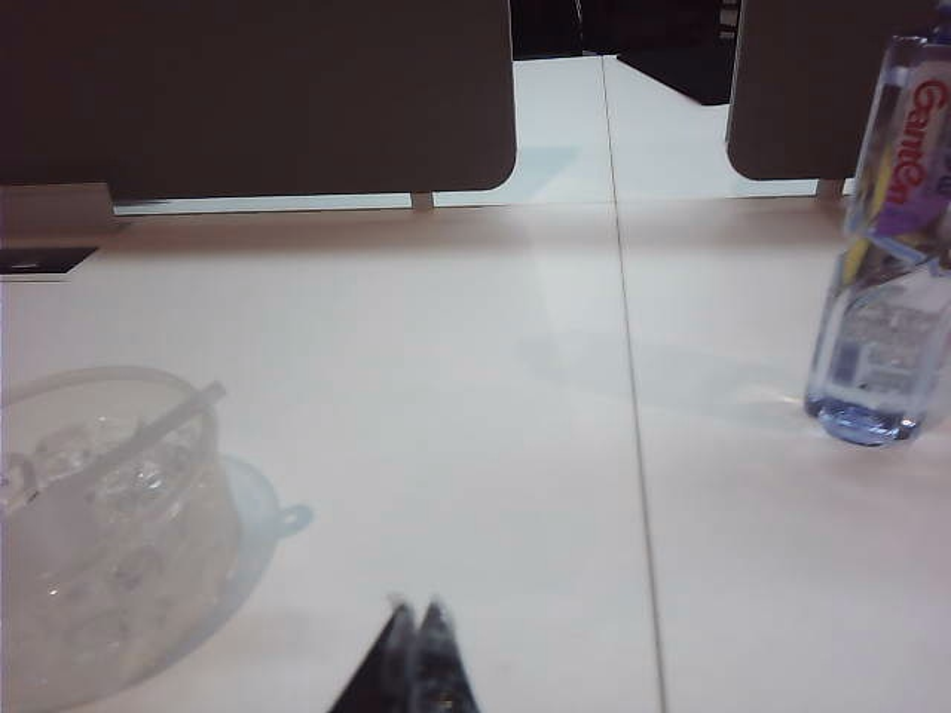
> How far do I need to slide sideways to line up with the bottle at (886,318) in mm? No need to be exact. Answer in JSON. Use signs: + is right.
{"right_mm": 208}
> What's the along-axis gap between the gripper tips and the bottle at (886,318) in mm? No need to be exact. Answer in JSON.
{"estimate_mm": 246}
